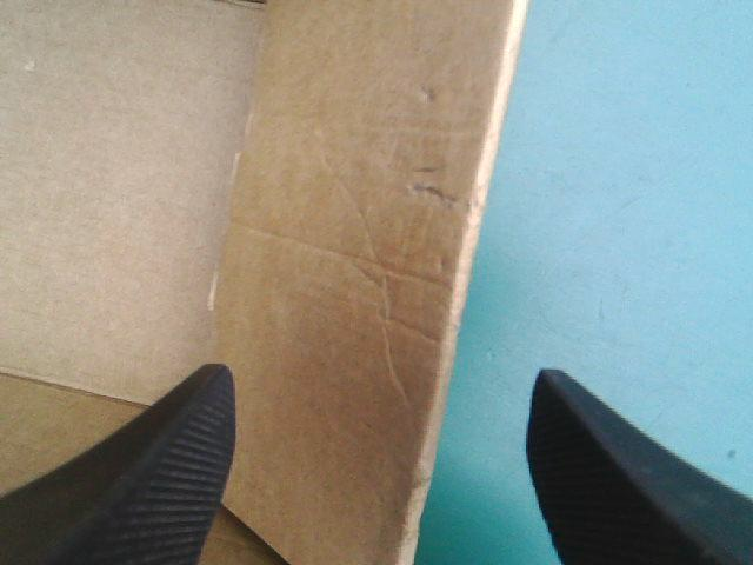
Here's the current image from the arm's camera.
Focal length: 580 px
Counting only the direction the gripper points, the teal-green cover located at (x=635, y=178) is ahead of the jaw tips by 0.117 metres.
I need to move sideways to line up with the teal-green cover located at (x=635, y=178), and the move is 0.098 metres right.
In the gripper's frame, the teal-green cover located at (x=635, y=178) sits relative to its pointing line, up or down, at 0.022 metres up.
